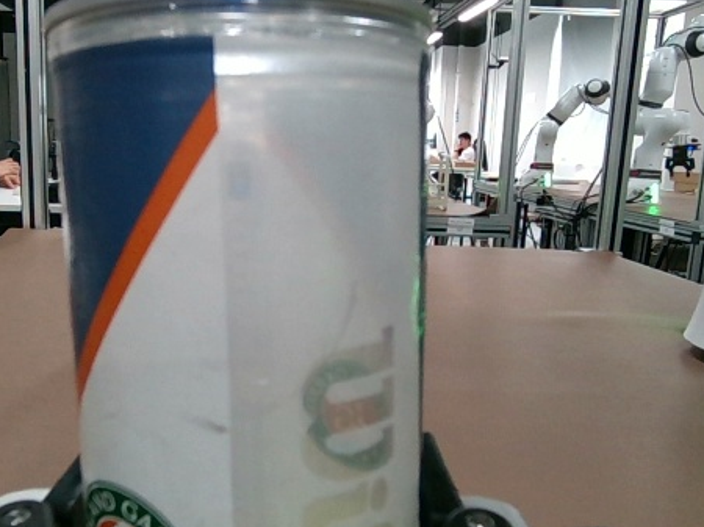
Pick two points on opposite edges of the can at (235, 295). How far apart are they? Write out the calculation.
Actual span ≈ 6.0 cm
Edge pixels: (72, 295), (420, 295)
Span in the image = 420 - 72 = 348 px
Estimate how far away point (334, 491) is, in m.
0.101
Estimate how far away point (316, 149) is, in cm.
8.9
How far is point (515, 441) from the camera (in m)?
0.406
